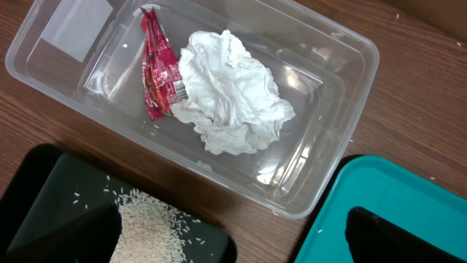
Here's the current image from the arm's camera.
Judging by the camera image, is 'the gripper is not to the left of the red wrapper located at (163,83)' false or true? true
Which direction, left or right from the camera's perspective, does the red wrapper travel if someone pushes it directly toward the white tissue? right
